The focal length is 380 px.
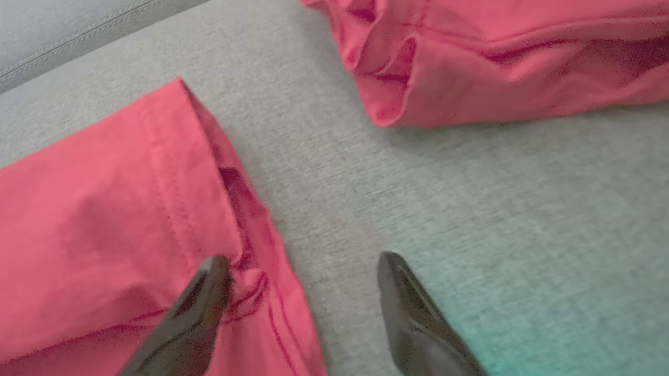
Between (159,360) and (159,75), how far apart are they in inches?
6.43

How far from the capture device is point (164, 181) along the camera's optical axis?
0.361ft

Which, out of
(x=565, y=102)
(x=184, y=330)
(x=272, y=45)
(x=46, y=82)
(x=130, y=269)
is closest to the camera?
(x=184, y=330)

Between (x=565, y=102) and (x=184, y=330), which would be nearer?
(x=184, y=330)

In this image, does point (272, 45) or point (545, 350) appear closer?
point (545, 350)

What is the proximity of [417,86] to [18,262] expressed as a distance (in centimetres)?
12.3

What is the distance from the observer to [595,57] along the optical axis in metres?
0.121

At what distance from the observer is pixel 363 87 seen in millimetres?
130

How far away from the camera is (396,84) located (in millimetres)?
126

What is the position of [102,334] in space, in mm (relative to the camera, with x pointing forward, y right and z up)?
(100, -67, -42)

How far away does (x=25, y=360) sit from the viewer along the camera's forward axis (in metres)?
0.098

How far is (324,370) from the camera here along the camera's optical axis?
0.084m

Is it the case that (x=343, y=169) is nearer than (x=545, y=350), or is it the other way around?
(x=545, y=350)

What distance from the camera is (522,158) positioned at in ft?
0.390

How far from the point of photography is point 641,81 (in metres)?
0.119

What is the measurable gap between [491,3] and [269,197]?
8.8cm

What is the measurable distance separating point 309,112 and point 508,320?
0.098m

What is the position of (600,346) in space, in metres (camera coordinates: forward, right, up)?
(0.083, 0.058, -0.034)

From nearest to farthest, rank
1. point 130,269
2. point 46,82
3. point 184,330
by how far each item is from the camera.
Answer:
1. point 184,330
2. point 130,269
3. point 46,82

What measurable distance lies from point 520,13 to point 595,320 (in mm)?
86

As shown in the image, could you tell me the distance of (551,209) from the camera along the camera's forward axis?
106mm

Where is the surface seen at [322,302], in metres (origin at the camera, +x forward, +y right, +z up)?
(0.097, -0.003, -0.030)

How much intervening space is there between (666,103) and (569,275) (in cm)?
7.2
